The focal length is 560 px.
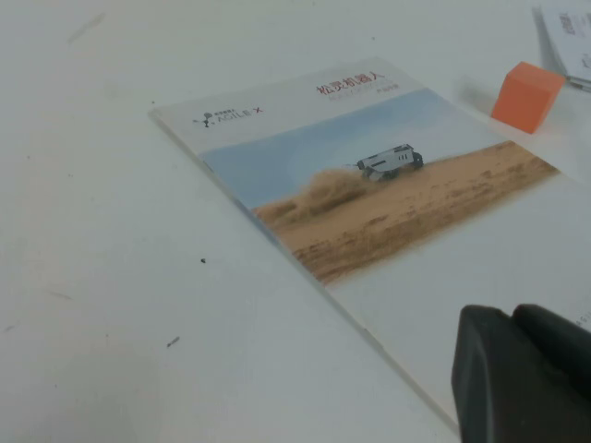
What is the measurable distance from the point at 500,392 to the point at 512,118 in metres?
0.42

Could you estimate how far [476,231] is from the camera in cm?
33.0

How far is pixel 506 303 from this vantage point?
293 millimetres

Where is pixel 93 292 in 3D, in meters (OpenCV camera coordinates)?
(-0.094, 0.031, 0.270)

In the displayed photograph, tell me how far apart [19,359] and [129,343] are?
45 millimetres

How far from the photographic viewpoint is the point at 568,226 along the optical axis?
35.0cm

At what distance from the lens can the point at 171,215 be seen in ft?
1.04

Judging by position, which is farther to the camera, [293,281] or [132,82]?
[132,82]

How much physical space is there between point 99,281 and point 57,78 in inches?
8.52

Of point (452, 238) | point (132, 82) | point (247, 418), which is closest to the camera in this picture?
point (247, 418)

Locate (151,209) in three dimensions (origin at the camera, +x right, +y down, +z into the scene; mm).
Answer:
(-79, -11, 321)

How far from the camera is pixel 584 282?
0.31 m

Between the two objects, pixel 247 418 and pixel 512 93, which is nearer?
pixel 247 418

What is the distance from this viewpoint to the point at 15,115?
1.249 feet

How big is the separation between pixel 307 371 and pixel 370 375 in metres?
0.03

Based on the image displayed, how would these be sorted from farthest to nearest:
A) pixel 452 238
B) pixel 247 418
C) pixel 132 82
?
1. pixel 132 82
2. pixel 452 238
3. pixel 247 418

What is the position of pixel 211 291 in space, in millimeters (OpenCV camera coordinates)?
(-39, 31, 278)

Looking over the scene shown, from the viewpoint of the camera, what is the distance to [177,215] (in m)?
0.32

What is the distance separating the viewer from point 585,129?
1.527 feet

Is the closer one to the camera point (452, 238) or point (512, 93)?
point (452, 238)

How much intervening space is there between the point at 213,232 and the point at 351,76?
0.24 meters

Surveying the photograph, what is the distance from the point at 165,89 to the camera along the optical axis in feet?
1.39

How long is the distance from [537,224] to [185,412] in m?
0.24
